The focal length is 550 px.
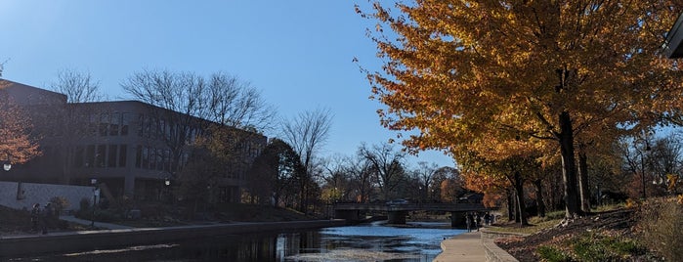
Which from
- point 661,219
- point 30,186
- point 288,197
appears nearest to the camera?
point 661,219

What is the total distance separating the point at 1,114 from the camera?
112ft

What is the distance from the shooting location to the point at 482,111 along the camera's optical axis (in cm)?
1266

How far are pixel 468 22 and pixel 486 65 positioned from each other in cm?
104

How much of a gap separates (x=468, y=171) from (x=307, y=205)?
46.3 metres

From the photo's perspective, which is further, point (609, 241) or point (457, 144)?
point (457, 144)

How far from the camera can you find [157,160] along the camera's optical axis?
62375 mm

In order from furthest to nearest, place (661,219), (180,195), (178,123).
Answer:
(178,123), (180,195), (661,219)

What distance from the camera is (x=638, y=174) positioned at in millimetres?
64375

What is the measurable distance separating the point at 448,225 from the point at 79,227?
188ft

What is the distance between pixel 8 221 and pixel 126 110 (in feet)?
115

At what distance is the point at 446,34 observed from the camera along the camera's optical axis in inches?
542

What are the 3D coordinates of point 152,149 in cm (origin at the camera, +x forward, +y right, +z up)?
(6178, -2136, -205)

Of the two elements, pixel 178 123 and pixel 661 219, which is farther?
pixel 178 123

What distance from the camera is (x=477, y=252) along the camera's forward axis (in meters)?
18.6

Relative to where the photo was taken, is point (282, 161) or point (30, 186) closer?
point (30, 186)

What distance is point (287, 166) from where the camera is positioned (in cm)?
6794

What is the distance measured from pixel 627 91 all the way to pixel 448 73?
13.7ft

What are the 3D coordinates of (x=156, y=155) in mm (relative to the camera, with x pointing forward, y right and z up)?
(62188, -21052, -2840)

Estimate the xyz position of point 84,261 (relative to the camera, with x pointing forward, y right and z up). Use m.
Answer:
(18.14, -8.55, -4.34)

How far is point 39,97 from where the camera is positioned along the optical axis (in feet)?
194

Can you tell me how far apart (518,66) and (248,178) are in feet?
168

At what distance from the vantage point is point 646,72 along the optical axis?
43.8 feet
